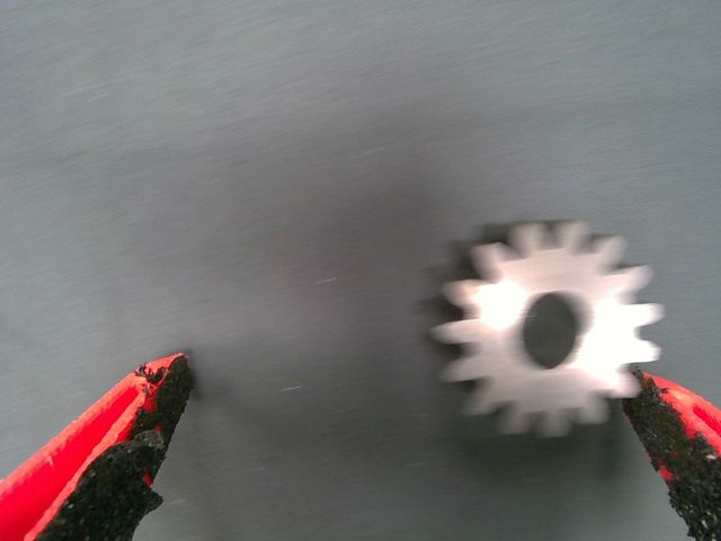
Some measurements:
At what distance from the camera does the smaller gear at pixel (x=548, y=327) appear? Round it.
0.09 m.

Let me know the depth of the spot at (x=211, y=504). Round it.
0.11 m.

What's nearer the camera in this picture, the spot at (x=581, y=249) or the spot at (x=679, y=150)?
The spot at (x=581, y=249).

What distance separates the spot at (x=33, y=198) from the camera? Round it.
0.10 m.

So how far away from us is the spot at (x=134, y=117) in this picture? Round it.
0.10 m.

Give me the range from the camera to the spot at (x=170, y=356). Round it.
0.10 m.

